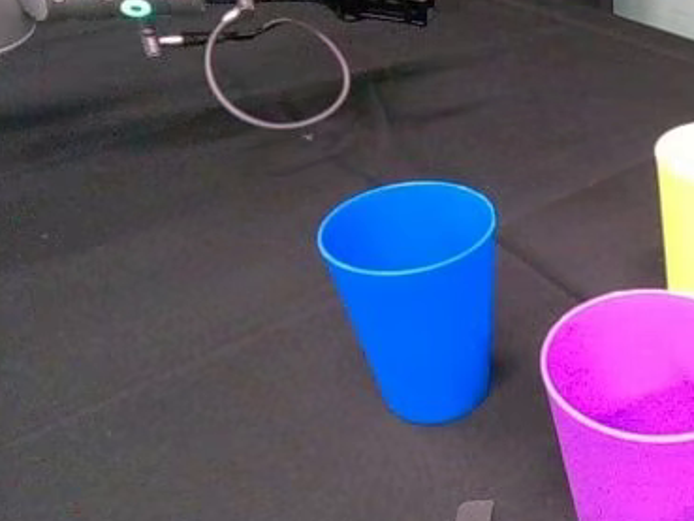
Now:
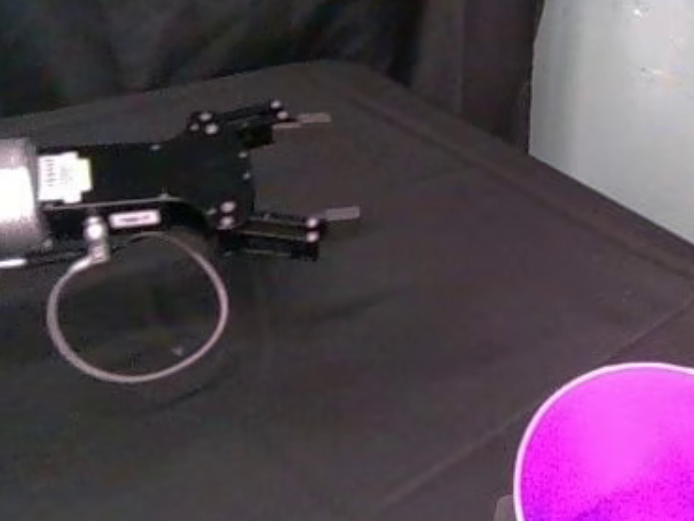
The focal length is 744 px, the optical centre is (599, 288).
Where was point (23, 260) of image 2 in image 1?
[181, 38]
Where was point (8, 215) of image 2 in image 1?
out of view
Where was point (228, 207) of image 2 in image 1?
out of view
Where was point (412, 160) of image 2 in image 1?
[505, 20]
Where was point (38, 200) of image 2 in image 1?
out of view
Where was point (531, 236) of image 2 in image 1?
[619, 63]
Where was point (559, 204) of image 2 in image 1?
[644, 43]
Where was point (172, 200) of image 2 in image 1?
out of view
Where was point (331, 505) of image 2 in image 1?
hidden
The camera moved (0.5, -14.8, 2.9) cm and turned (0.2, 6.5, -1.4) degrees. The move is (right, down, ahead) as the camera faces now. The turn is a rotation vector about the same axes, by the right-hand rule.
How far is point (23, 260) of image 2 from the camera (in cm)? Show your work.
In image 1: (181, 38)
Lens distortion: too large to triangulate
Depth by eye ≈ 39.8 cm
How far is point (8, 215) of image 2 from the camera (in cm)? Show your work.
In image 1: out of view, so can't triangulate
Depth by eye ≈ 34.8 cm
